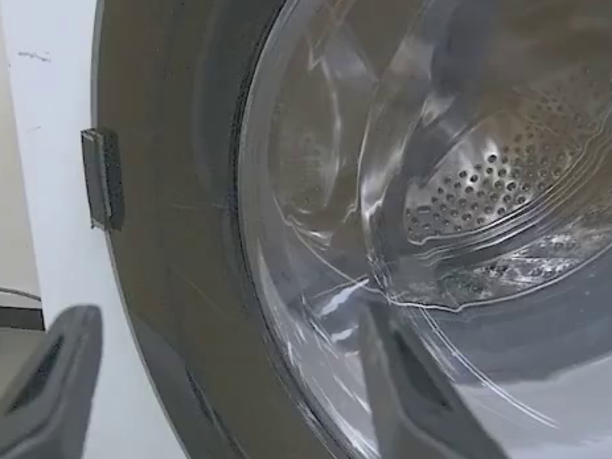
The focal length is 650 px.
depth of the spot at (64,103)
Roughly is fine. Reply in plain English.
=> It's 39 cm away.
How far does the spot at (114,455) lie from the point of view of this shot? Roughly is fine. Reply in plain English.
=> It's about 50 cm away.
Check which of the spot at (0,169) and the spot at (28,111) is farther from the camera. Reply in plain English.
=> the spot at (0,169)
Is the separation between the spot at (17,255) and the camera under 50 cm? Reply YES or NO.
=> NO
how far is the spot at (17,255) from the spot at (64,103) in real life
Roughly is fine. Reply in plain English.
=> It's about 70 cm.
